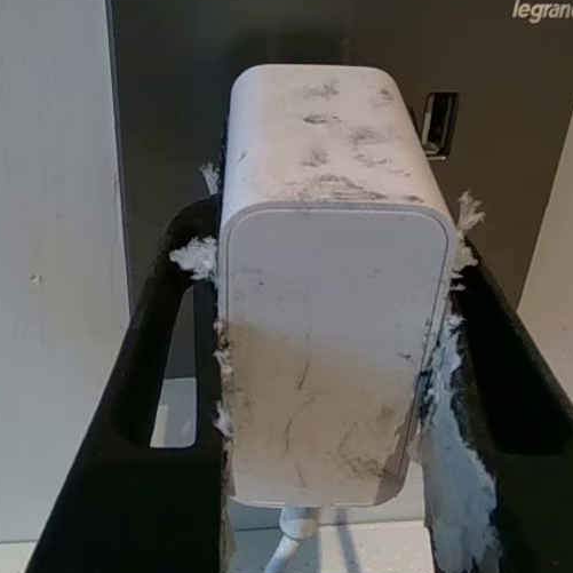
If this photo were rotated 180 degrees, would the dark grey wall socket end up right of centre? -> no
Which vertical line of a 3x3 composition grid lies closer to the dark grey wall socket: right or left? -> right
